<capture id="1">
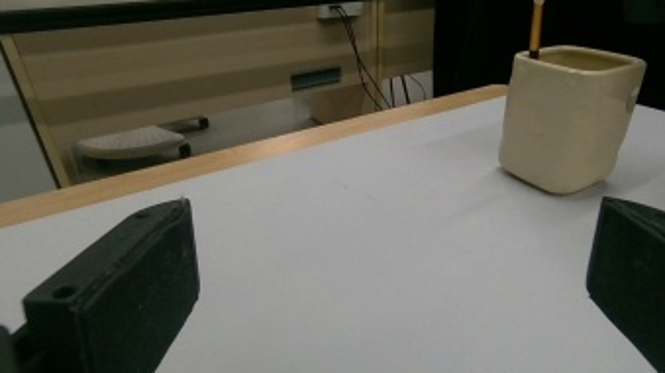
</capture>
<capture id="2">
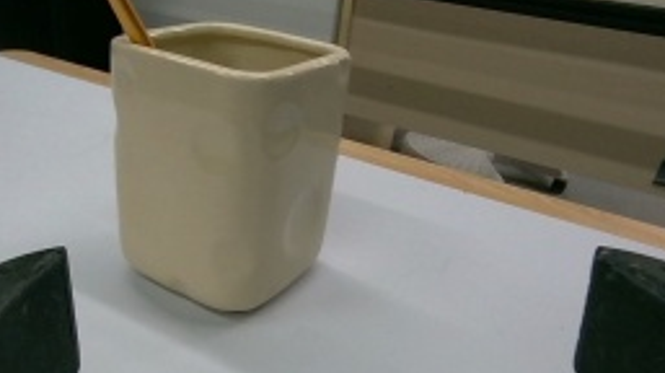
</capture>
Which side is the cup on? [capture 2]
left

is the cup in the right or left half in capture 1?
right

